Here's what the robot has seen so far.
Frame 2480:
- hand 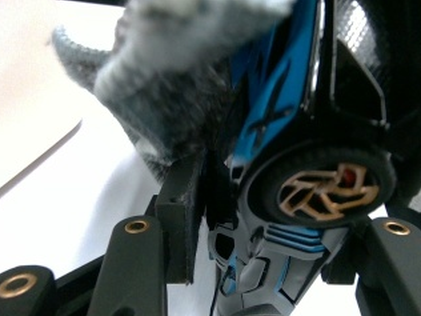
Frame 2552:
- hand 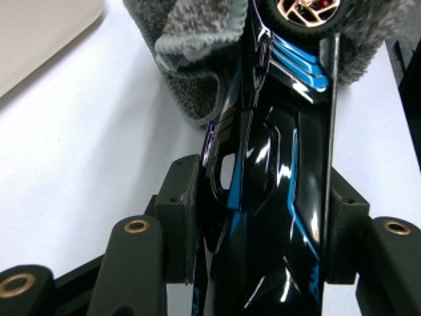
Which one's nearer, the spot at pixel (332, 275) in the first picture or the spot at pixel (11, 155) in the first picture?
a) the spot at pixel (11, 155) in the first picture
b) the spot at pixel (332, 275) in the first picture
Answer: b
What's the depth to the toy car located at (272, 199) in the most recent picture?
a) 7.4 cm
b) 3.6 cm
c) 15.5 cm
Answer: a
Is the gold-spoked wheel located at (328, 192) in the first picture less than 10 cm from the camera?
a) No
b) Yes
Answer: b
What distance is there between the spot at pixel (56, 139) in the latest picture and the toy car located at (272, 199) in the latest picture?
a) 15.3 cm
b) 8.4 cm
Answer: a
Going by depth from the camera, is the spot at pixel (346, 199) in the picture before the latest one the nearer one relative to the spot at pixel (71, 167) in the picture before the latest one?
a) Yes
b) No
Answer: a
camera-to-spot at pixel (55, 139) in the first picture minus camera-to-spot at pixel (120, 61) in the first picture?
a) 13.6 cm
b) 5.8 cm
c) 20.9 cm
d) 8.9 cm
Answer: a
